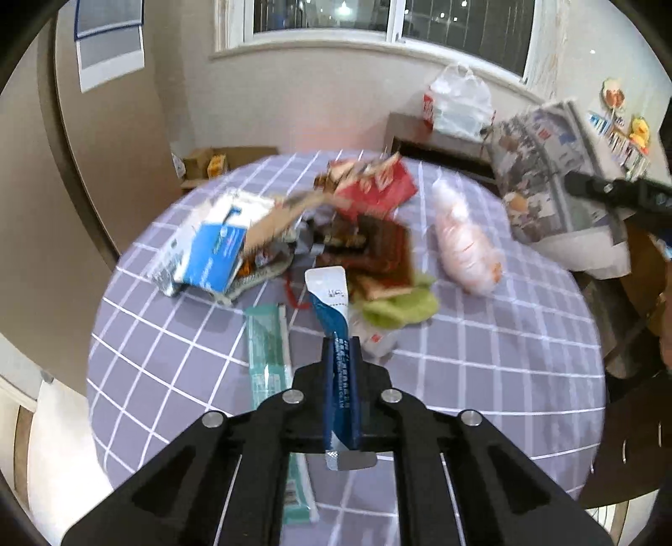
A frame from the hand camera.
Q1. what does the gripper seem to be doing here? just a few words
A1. picking up or sorting packets

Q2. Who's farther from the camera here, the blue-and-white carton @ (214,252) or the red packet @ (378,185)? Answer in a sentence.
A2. Ranking the blue-and-white carton @ (214,252) and the red packet @ (378,185) by depth, the farther comes out as the red packet.

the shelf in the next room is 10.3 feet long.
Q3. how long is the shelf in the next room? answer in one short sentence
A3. the shelf in the next room is 10.3 feet long.

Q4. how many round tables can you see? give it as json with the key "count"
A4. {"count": 1}

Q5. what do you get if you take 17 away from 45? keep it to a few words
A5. it's 28

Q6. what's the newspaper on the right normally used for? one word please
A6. reading

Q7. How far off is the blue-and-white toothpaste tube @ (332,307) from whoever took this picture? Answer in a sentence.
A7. The estimated depth of the blue-and-white toothpaste tube @ (332,307) from the camera is 130 millimeters.

